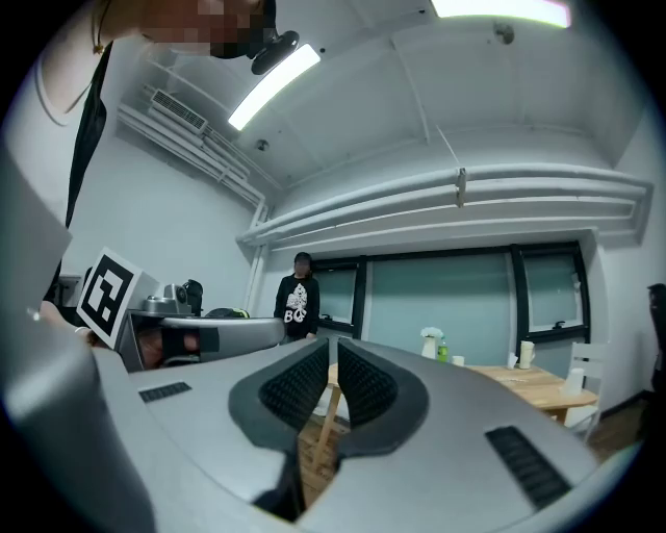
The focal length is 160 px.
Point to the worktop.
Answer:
[541, 388]

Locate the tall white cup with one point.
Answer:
(528, 355)

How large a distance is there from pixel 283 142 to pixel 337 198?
1.63 m

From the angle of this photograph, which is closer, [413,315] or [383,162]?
[413,315]

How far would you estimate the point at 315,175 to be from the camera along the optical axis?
94.56 inches

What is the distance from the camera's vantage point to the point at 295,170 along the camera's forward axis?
2469 millimetres

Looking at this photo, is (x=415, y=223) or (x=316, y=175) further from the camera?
(x=316, y=175)

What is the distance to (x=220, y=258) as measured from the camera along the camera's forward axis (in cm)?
210.6

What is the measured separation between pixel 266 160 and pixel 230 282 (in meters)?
2.13

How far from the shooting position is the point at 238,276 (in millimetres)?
2350

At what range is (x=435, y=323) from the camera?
4.358 feet

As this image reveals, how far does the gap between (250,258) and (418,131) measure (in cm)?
319.3

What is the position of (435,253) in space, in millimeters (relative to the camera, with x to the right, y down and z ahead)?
(1050, -96, 1496)

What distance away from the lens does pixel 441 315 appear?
4.325 ft

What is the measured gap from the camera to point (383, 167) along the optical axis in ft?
5.68

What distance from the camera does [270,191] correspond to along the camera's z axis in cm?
275.4

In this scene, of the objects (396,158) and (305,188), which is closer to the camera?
(396,158)

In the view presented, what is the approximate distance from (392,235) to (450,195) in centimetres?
65.1

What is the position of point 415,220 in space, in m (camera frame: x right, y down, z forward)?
(0.766, -0.408, 1.389)
